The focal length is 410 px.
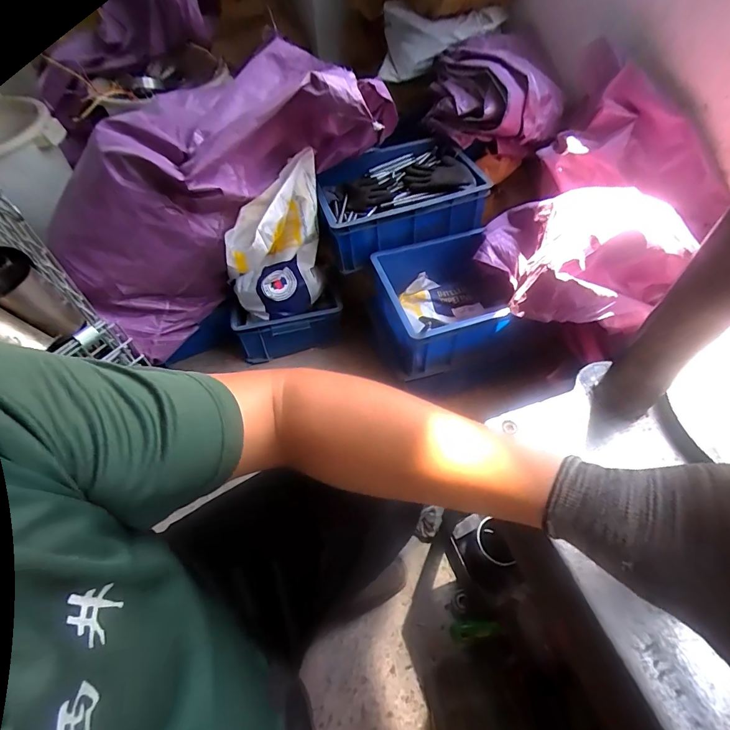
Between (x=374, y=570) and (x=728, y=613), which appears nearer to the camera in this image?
(x=728, y=613)

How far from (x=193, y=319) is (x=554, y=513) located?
964 millimetres

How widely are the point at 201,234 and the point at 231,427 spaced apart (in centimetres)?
69.2

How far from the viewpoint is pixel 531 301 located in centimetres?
75.1

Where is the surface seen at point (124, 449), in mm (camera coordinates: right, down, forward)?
(-148, 52, 250)

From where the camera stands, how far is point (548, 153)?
101.0 centimetres

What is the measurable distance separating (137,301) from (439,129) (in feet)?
2.987

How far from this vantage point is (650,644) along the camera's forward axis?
0.381m

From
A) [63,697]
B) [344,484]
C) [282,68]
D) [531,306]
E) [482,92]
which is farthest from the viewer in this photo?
[482,92]

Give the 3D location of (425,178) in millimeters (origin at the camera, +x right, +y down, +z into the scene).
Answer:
(157, -483, 1048)

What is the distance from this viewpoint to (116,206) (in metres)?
0.808

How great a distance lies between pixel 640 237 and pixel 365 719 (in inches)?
35.83

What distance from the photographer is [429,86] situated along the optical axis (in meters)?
1.171

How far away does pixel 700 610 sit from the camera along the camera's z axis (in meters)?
0.208

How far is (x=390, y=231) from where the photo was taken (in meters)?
0.970

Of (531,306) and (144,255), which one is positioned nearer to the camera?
(531,306)

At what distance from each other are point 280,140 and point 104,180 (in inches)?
15.06

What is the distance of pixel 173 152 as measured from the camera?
80.6 centimetres

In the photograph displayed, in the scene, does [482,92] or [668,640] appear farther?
[482,92]

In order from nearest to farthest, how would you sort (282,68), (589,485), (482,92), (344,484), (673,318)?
(589,485) → (344,484) → (673,318) → (282,68) → (482,92)

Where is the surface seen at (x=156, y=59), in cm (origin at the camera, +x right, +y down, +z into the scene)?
(-66.2, -97.0, 128.8)

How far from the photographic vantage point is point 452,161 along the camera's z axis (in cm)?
103.1

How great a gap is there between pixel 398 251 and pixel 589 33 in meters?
0.711
